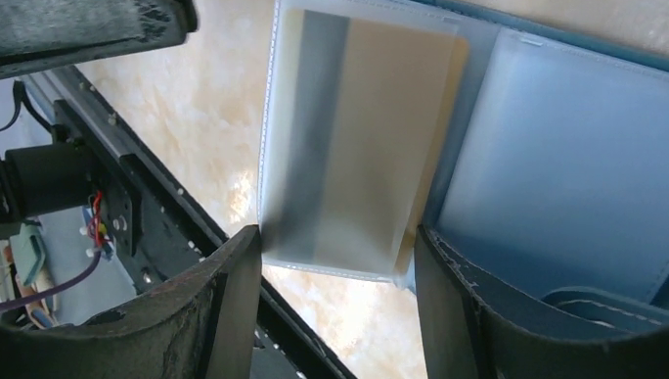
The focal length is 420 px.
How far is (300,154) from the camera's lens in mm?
139

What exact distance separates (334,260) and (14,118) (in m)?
0.65

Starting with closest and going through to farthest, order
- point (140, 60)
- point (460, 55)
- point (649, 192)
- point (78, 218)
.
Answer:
point (649, 192) < point (460, 55) < point (140, 60) < point (78, 218)

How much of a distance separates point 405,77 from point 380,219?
0.158 ft

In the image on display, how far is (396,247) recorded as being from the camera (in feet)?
0.49

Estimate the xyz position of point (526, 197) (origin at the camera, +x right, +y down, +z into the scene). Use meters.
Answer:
(0.054, 0.002, 0.116)

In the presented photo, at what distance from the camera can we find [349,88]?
0.418 feet

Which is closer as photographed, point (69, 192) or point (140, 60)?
point (140, 60)

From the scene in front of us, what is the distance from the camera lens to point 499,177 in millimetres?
120

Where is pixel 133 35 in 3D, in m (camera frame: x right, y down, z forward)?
(-0.061, -0.047, 0.129)

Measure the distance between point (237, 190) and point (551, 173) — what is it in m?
0.18

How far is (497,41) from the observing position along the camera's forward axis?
0.12 meters

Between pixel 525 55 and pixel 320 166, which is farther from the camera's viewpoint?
pixel 320 166

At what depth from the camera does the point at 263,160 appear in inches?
5.68

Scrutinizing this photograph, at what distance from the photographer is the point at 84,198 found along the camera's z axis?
40.4 centimetres

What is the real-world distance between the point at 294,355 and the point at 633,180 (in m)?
0.20

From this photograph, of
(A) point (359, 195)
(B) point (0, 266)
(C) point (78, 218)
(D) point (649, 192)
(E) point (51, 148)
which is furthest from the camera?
(B) point (0, 266)

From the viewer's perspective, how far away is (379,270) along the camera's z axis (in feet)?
0.50

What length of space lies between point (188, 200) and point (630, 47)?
0.28 m

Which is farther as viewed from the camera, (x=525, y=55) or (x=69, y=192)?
(x=69, y=192)

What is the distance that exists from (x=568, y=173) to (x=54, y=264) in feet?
2.54

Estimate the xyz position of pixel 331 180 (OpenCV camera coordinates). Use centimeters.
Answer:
(-0.1, -0.3, 14.1)

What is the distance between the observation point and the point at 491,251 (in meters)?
0.13
